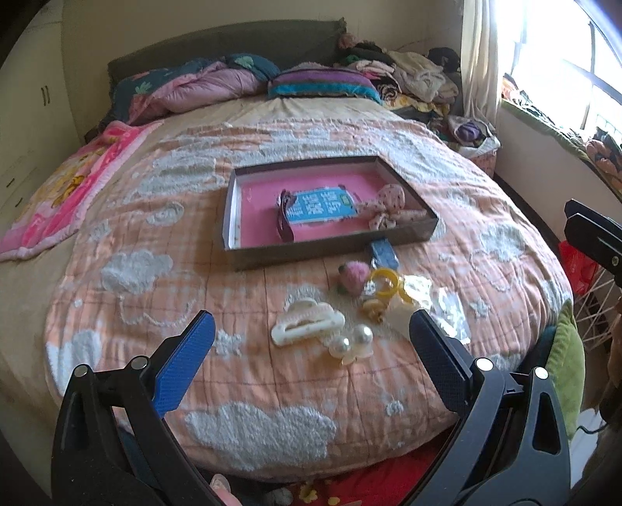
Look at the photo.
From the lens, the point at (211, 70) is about 1016 mm away.
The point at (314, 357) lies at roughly 230 mm from the camera.
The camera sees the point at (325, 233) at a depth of 347 mm.
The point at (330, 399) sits 201 mm from the camera.
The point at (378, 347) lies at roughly 236 mm from the camera.
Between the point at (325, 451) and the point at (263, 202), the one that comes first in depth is the point at (325, 451).
